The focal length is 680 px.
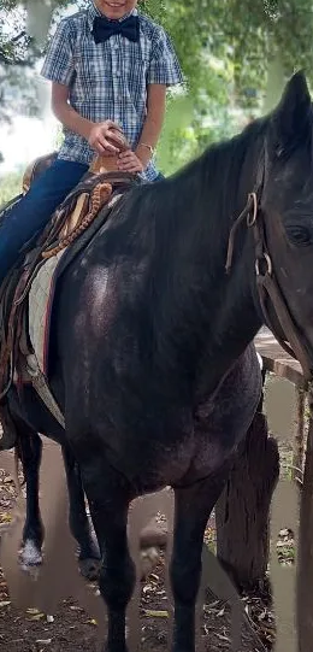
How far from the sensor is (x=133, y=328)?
2.36 m

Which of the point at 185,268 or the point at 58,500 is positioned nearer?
the point at 185,268

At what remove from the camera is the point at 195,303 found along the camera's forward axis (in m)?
2.13

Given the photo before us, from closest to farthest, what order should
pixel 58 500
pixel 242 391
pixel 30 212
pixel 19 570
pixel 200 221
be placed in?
pixel 200 221, pixel 242 391, pixel 30 212, pixel 19 570, pixel 58 500

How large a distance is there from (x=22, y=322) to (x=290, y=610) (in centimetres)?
211

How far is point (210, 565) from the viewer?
3.89 m

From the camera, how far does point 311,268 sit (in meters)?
1.63

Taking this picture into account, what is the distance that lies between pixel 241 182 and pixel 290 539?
3.12 meters

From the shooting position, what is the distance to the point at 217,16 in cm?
767

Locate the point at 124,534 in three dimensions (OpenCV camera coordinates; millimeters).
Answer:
(-121, 785, 2684)

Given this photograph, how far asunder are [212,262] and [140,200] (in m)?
0.56

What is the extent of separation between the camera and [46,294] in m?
2.67

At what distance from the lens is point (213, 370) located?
2.24m

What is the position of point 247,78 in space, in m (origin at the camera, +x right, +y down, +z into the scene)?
(1.00, -2.72, 7.34)

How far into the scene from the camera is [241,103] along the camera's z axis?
5.69 m

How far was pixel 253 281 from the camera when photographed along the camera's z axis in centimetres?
185

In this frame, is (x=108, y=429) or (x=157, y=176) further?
(x=157, y=176)

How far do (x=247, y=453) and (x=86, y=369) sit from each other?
147cm

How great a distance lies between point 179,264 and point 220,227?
8.6 inches

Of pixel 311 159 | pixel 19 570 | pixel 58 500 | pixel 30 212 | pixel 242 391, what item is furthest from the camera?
pixel 58 500

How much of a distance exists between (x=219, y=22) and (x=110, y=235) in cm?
609

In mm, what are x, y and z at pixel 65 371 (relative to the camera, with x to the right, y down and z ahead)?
(-342, 169, 2607)

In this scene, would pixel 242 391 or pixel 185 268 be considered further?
pixel 242 391
